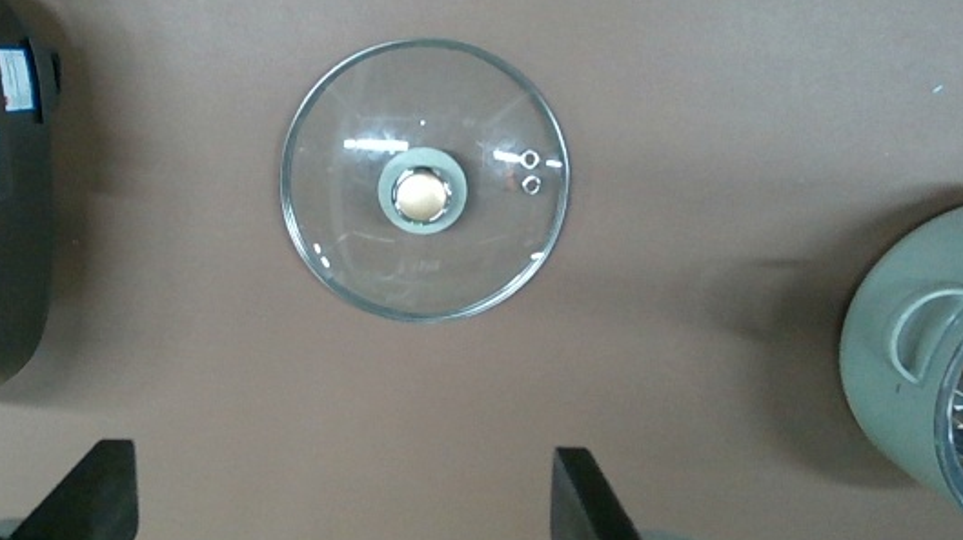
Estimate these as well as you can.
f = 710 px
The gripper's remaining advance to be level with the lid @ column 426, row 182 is 392mm.
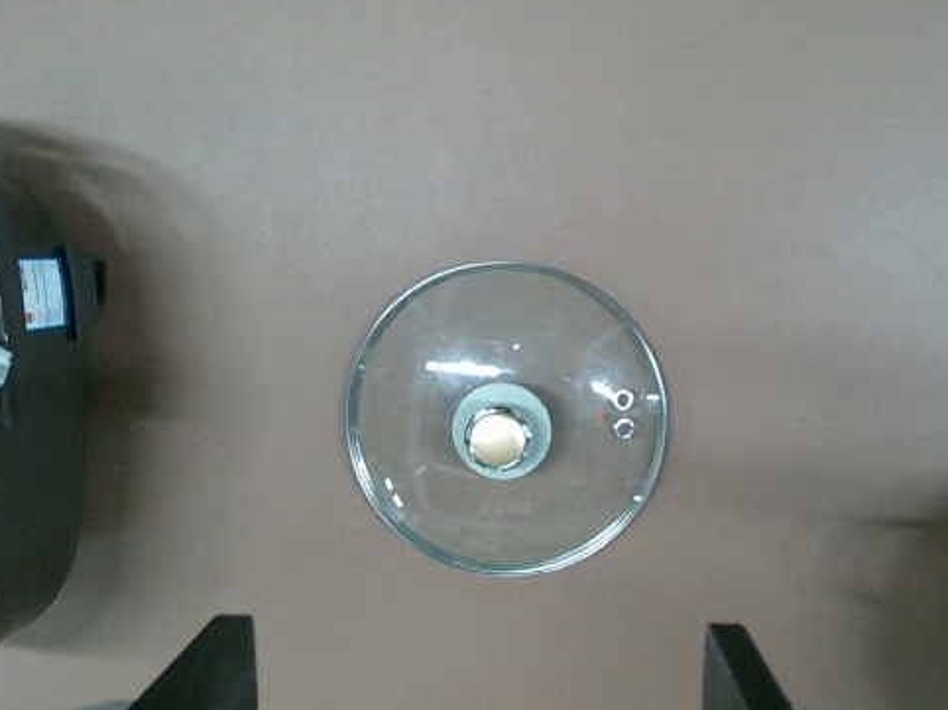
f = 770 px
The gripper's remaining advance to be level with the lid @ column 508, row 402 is 378mm.
